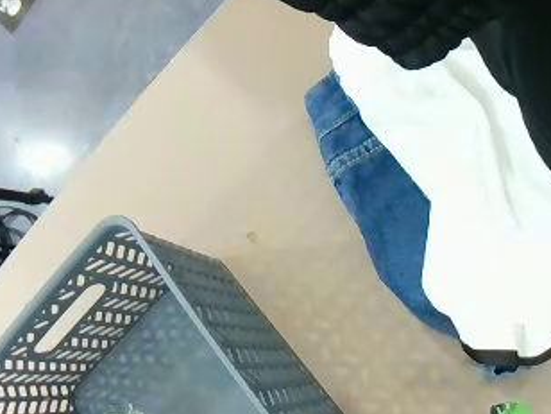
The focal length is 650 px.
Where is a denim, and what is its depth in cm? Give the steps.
Position in the image: (385, 205)
Opposite edges: (356, 222), (419, 192)
Size in the image = √((419 - 356)² + (222 - 192)²) = 70 px
Real size ≈ 4.9 cm
Distance = focal length × real size / size in the image = 650 × 4.9 / 70 = 45.5 cm
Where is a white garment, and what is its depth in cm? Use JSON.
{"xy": [528, 250], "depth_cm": 36.9}
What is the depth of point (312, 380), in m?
0.475
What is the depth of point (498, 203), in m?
0.384
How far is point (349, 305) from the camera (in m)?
0.483
